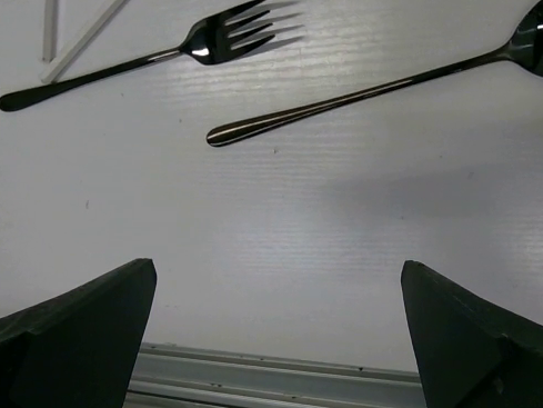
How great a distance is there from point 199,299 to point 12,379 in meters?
0.218

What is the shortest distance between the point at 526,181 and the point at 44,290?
13.50 inches

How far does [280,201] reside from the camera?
24.7cm

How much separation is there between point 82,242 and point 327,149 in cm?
19.4

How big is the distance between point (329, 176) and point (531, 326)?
15.1 centimetres

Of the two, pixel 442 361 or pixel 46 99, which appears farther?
pixel 46 99

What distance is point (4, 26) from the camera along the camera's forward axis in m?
0.280

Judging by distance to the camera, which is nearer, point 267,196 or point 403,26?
point 403,26

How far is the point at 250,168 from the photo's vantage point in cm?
24.7

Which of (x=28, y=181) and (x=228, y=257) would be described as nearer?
(x=228, y=257)

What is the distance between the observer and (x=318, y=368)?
27.8 cm

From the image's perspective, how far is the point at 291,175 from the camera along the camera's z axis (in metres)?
0.239

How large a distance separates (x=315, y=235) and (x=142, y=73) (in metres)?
0.135

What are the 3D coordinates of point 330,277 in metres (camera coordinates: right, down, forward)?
(0.034, 0.042, 0.250)

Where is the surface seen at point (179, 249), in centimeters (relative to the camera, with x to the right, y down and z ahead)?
(-5.9, 3.0, 28.5)

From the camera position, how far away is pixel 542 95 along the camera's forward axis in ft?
0.600

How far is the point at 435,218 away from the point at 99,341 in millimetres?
168

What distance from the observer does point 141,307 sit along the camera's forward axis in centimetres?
14.0

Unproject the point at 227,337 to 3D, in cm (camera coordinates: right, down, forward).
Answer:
(-3.0, 9.0, 29.5)

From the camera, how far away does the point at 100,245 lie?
1.016 ft

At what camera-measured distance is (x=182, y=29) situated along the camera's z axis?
0.236 meters

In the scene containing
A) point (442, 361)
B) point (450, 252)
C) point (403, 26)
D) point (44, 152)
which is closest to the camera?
point (442, 361)

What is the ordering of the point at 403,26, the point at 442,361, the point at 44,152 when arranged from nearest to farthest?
the point at 442,361 → the point at 403,26 → the point at 44,152
